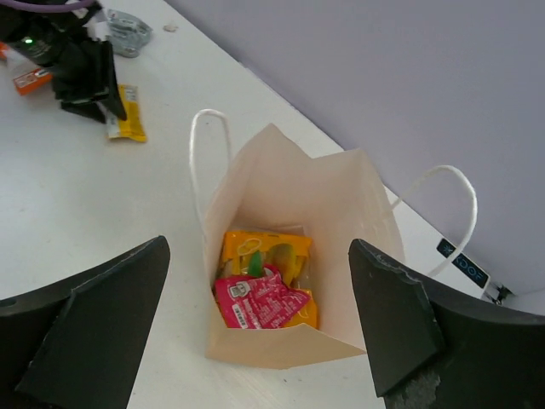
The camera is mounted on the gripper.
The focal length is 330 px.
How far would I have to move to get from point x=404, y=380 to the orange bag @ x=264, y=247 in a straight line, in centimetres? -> ~37.3 cm
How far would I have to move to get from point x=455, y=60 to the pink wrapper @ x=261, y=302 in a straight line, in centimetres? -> ~41.6 cm
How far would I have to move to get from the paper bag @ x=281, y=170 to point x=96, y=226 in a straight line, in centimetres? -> ~31.9 cm
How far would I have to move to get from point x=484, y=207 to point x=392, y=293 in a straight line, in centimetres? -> ~56.2 cm
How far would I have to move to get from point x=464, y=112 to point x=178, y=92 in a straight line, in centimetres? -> ~50.7 cm
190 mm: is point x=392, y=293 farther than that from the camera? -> no
